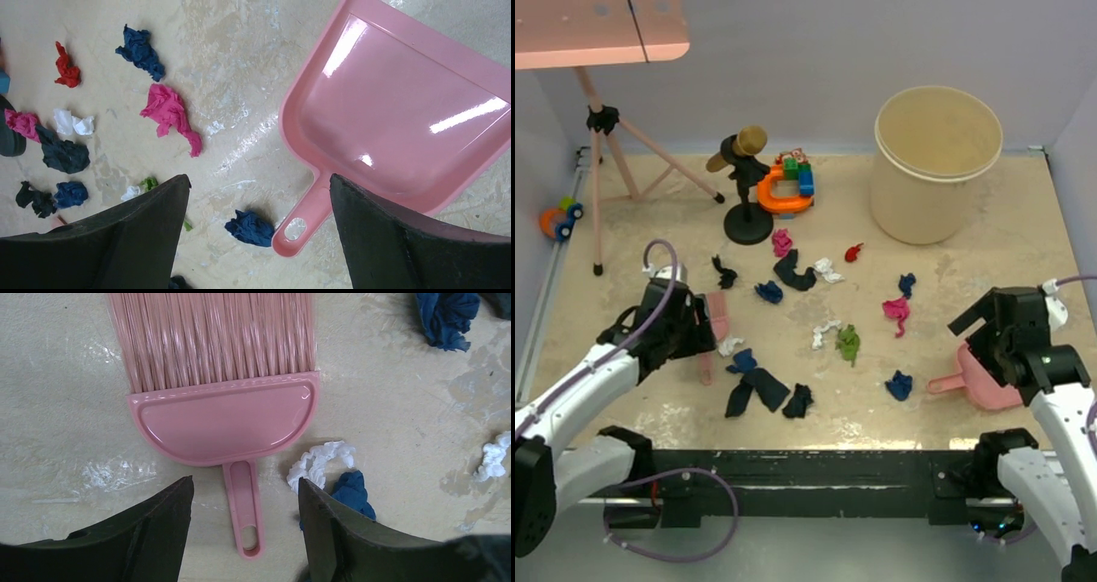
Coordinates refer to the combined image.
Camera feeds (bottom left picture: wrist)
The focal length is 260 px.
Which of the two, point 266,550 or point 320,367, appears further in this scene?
point 266,550

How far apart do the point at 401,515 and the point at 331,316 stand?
0.17 m

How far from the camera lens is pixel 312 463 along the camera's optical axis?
7.14 inches

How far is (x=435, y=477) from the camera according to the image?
223 mm

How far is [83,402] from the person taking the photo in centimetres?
15.3

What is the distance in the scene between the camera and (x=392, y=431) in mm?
204

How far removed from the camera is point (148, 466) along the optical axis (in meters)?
0.17

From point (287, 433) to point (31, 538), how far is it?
7.03 inches

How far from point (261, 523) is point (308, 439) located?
7.2 cm

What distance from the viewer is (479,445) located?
226 mm

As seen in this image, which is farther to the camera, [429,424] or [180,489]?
[429,424]

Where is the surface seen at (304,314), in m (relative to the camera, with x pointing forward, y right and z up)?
(0.168, 0.030, 0.082)

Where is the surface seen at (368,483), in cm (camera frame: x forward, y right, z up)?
(21.0, 8.9, -3.6)

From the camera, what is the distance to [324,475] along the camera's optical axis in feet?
0.65

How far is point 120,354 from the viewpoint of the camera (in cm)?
15.2

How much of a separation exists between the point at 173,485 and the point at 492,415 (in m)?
0.27
